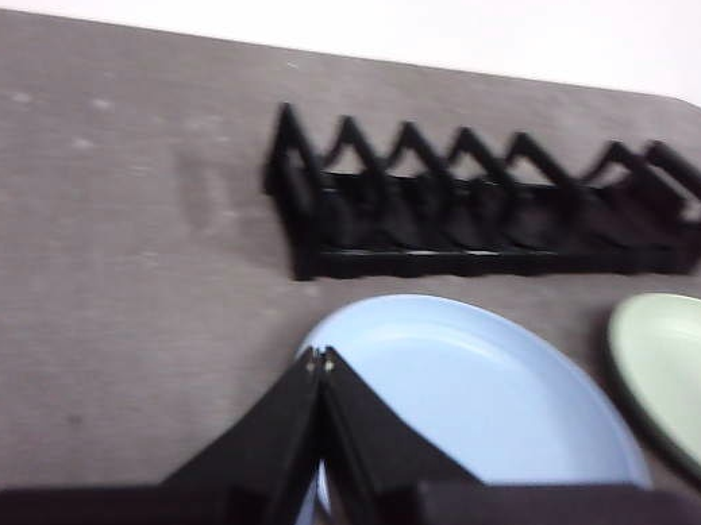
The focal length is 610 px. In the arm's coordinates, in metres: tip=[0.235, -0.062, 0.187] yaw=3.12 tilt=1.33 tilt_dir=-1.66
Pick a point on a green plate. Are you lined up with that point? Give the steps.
Green plate: pixel (688, 379)
Spot straight below the gripper: below the picture
Offset right in the picture ≈ 0.324 m
Offset up in the picture ≈ 0.218 m
Picture right, in the arm's axes = (cos(yaw), sin(yaw)) = (cos(3.12), sin(3.12)) = (-1.000, 0.022)
Picture up, in the arm's axes = (-sin(yaw), cos(yaw)) = (-0.022, -1.000)
Move = offset right * picture right + offset up * picture up = 0.324 * (-1.000, 0.022) + 0.218 * (-0.022, -1.000) = (-0.329, -0.211) m
Target = tip + move = (0.235, -0.062) + (-0.329, -0.211) = (-0.094, -0.273) m
Distance to move = sqrt((-0.329)^2 + (-0.211)^2) = 0.391 m
Lined up (within 0.02 m)? 0.391 >= 0.02, so no
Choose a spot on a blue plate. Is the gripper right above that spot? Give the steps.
Blue plate: pixel (485, 392)
Spot straight below the gripper: below the picture
Offset right in the picture ≈ 0.152 m
Offset up in the picture ≈ 0.168 m
Picture right, in the arm's axes = (cos(yaw), sin(yaw)) = (cos(3.12), sin(3.12)) = (-1.000, 0.022)
Picture up, in the arm's axes = (-sin(yaw), cos(yaw)) = (-0.022, -1.000)
Move = offset right * picture right + offset up * picture up = 0.152 * (-1.000, 0.022) + 0.168 * (-0.022, -1.000) = (-0.156, -0.165) m
Target = tip + move = (0.235, -0.062) + (-0.156, -0.165) = (0.079, -0.227) m
Distance to move = sqrt((-0.156)^2 + (-0.165)^2) = 0.227 m
Lined up (within 0.02 m)? 0.227 >= 0.02, so no
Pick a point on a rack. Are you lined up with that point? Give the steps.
Rack: pixel (485, 208)
Spot straight below the gripper: below the picture
Offset right in the picture ≈ 0.177 m
Offset up in the picture ≈ 0.338 m
Picture right, in the arm's axes = (cos(yaw), sin(yaw)) = (cos(3.12), sin(3.12)) = (-1.000, 0.022)
Picture up, in the arm's axes = (-sin(yaw), cos(yaw)) = (-0.022, -1.000)
Move = offset right * picture right + offset up * picture up = 0.177 * (-1.000, 0.022) + 0.338 * (-0.022, -1.000) = (-0.184, -0.334) m
Target = tip + move = (0.235, -0.062) + (-0.184, -0.334) = (0.051, -0.396) m
Distance to move = sqrt((-0.184)^2 + (-0.334)^2) = 0.381 m
Lined up (within 0.02 m)? 0.381 >= 0.02, so no
